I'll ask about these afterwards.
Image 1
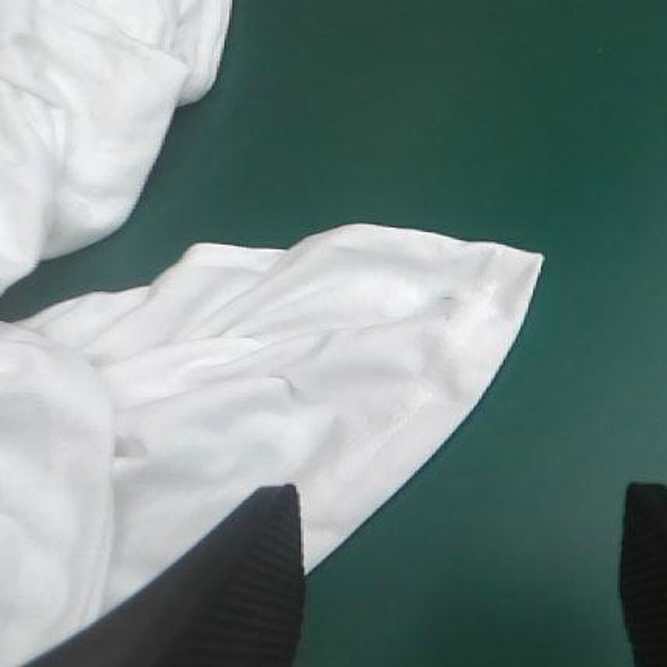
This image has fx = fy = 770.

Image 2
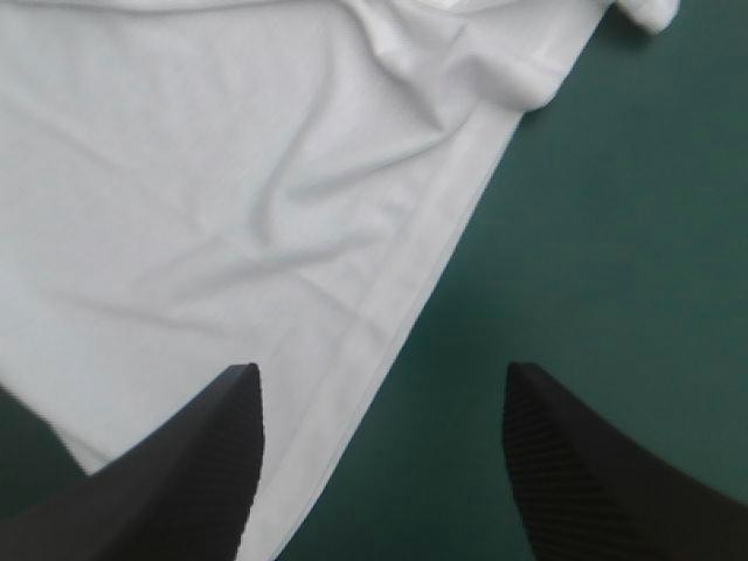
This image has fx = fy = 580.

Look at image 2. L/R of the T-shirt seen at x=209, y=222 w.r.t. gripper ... left
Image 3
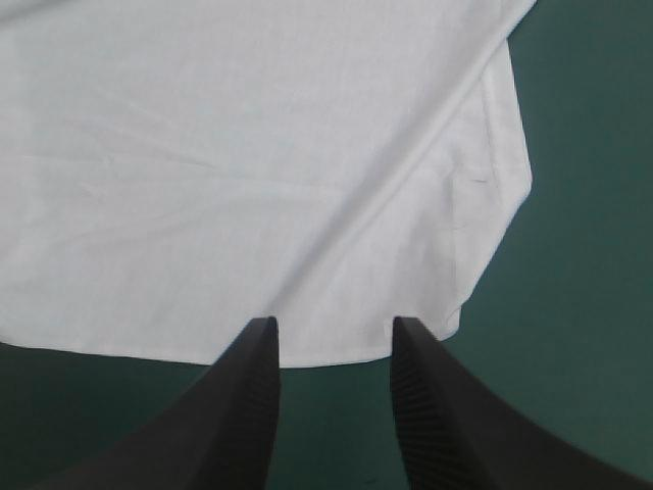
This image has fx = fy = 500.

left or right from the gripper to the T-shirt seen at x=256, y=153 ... left
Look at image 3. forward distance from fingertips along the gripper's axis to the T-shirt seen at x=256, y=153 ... 256 millimetres
